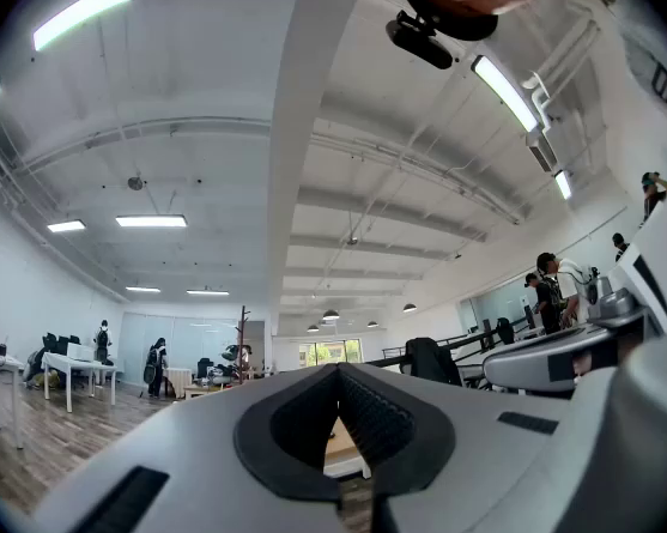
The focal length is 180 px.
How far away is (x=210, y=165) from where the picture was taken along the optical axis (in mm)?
2237

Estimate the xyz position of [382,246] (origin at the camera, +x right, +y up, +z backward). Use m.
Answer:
(1.378, 0.582, -4.996)

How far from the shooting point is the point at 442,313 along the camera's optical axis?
6284 mm

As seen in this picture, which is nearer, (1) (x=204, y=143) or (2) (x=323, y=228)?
(1) (x=204, y=143)

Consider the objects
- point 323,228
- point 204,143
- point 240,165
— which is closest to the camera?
point 204,143

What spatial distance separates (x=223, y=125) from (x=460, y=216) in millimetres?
4934

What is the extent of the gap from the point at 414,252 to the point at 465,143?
362.9 cm

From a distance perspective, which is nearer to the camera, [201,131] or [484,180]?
[201,131]

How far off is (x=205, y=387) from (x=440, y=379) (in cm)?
260.8

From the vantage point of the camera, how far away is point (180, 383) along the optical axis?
339.1cm

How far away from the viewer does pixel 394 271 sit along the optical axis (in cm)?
658.9

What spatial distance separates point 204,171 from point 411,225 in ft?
14.339

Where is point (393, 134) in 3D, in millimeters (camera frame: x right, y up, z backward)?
(743, 1674, -1965)

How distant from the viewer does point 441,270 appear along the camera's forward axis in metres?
6.416

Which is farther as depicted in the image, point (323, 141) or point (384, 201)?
point (384, 201)

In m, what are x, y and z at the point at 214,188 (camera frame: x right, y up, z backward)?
(-1.970, 1.320, -2.619)

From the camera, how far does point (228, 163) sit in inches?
89.57

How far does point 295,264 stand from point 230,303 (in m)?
2.647

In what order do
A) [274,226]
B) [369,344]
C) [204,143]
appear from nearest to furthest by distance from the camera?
1. [274,226]
2. [204,143]
3. [369,344]

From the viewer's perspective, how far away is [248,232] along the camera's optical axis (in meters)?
3.792

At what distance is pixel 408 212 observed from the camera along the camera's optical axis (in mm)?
3696

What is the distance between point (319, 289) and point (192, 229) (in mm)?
4397

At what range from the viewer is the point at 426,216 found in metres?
3.706
